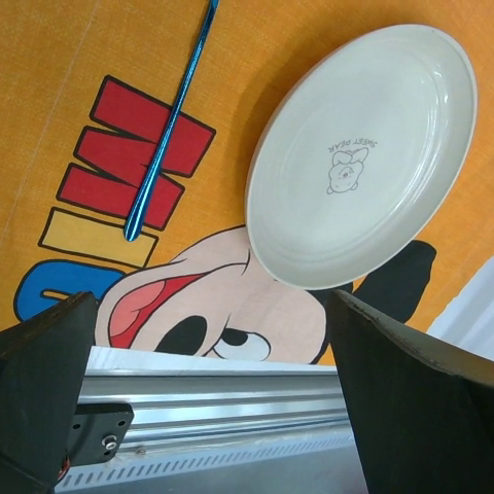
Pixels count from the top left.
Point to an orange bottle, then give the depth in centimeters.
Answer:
Not in this picture.
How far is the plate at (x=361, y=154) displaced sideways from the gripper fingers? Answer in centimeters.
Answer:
Right by 11.5 cm.
